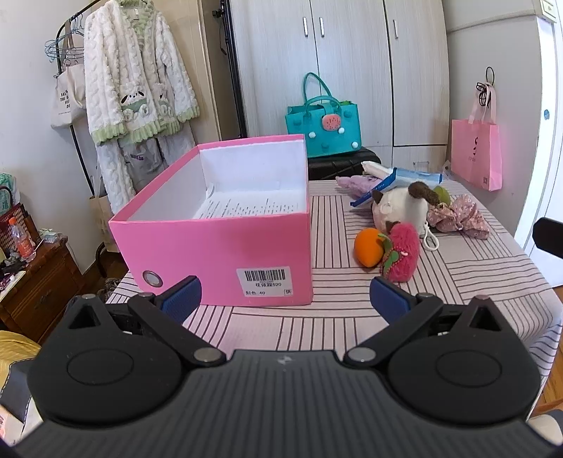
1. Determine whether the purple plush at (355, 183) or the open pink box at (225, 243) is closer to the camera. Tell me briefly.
The open pink box is closer to the camera.
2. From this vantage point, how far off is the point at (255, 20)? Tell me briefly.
About 0.912 m.
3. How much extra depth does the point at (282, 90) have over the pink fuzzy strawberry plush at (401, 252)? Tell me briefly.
0.823 m.
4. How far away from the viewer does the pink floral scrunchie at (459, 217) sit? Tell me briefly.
Somewhere near 0.311 m.
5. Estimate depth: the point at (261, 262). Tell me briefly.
About 0.229 m.
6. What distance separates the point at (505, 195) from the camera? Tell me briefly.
Estimated at 0.754 m.
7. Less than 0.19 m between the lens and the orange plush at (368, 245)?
no
